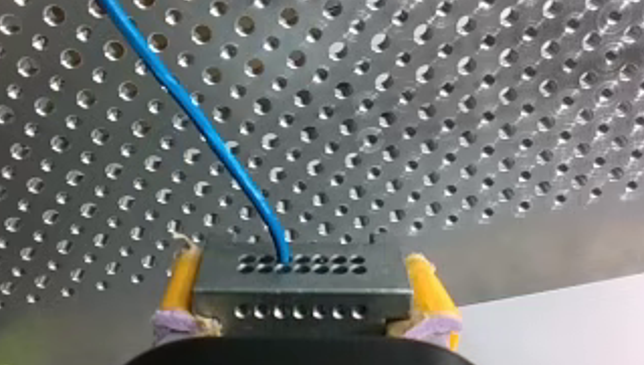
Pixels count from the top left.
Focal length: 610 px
Is it the spot at pixel column 231, row 101 or the spot at pixel column 604, row 333 that's closer to the camera?
=> spot at pixel column 231, row 101
How far away does the spot at pixel column 332, row 128 sit from the point where this was shot? Answer in cm. Number only.
=> 30
The spot at pixel column 354, row 212 — depth? Answer in cm. Number only.
=> 33
Depth estimate for the spot at pixel column 229, row 188, please. Answer in cm. Number only.
=> 31
How far from the camera would you say the spot at pixel column 340, row 45 is? Answer in cm. Number only.
=> 29
please estimate depth for the spot at pixel column 628, row 186
Answer in cm. Number only.
=> 35
What is the distance between the spot at pixel column 628, row 186 and the spot at pixel column 332, row 128, measured point to point? Answer in cm. Number only.
=> 17
